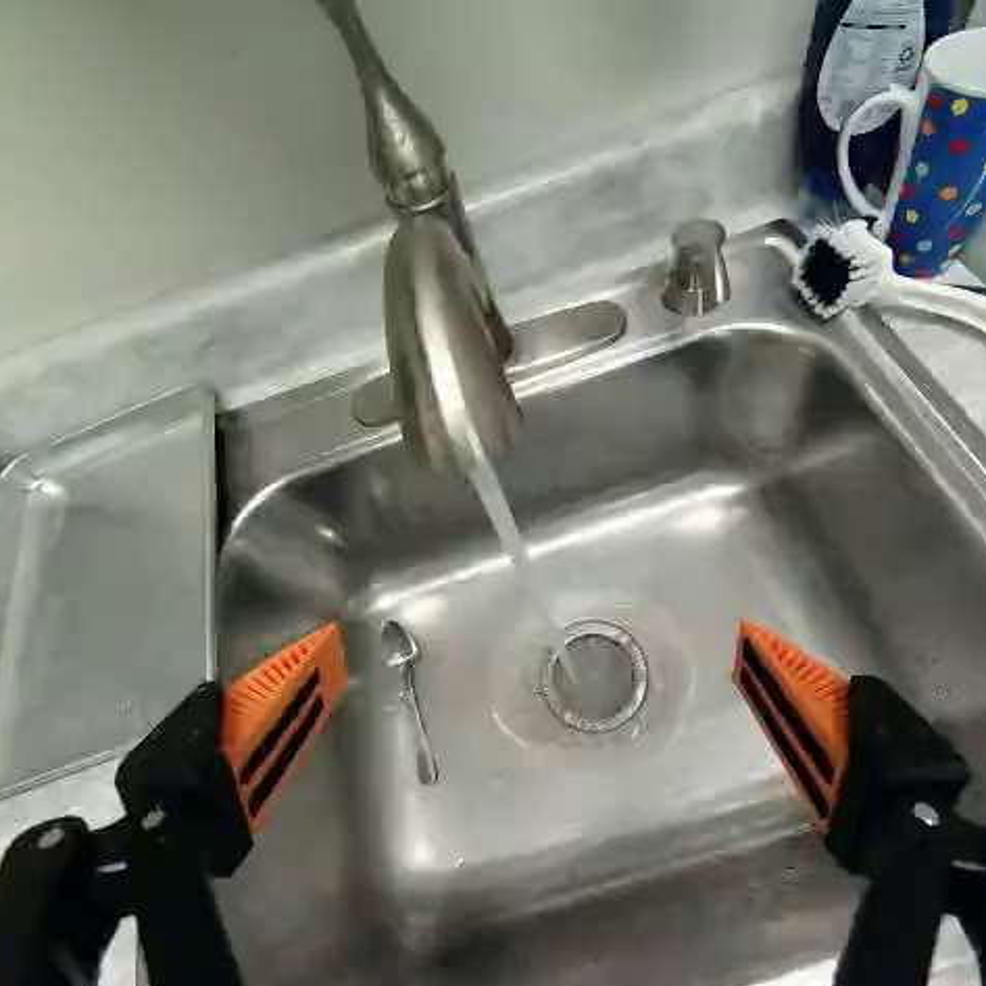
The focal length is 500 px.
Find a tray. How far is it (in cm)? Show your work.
Location: (86, 634)
Endpoints: (63, 771), (134, 409)
Apparent size = √((134 − 63)² + (771 − 409)²) = 369 px
Real size ≈ 32.0 cm
Depth = focal length × real size ÷ apparent size = 500 × 32.0 ÷ 369 = 43.4 cm
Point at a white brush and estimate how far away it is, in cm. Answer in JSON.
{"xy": [845, 265], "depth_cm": 36.9}
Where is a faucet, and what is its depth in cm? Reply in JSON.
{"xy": [447, 334], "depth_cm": 19.5}
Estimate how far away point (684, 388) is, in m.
0.469
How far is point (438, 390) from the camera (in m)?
0.196
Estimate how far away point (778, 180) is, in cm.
45.9
